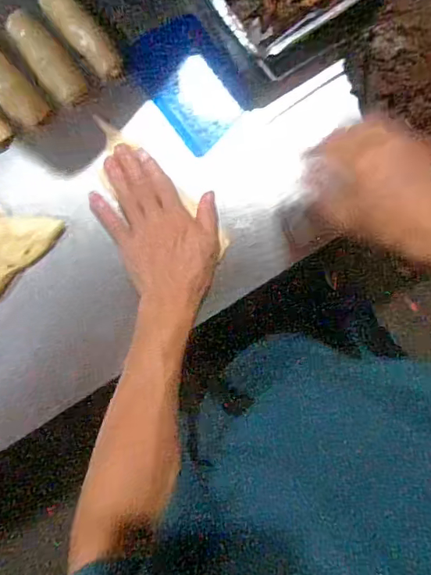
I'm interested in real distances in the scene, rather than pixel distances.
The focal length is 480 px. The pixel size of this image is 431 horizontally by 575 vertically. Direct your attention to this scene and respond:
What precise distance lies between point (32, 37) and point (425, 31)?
1.250ft

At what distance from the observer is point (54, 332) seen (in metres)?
0.524

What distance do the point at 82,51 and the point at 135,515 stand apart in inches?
17.01

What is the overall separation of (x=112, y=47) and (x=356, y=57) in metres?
0.244

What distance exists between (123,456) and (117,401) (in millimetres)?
49

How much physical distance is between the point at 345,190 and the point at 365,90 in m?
0.186

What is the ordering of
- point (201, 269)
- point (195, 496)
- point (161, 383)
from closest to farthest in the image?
point (195, 496)
point (161, 383)
point (201, 269)

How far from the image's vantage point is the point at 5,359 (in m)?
0.518

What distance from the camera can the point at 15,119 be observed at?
0.481 m

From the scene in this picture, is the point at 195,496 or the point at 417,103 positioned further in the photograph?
the point at 417,103

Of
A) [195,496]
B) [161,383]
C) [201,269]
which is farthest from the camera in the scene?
[201,269]

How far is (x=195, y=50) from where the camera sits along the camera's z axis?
497 mm

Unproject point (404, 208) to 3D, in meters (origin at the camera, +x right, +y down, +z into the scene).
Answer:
(0.139, -0.058, 0.358)

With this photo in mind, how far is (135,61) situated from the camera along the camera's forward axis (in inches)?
19.42

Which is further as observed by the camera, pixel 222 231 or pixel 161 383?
pixel 222 231

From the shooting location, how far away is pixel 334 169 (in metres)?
0.371

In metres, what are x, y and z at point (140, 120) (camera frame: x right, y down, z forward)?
(-0.077, -0.171, 0.499)

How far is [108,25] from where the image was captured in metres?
0.484

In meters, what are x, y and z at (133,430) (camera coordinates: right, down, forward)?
(-0.069, 0.120, 0.398)

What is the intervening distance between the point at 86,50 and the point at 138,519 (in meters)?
0.436

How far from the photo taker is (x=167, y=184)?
0.486 metres

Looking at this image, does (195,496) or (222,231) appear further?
(222,231)

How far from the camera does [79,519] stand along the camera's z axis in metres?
0.363
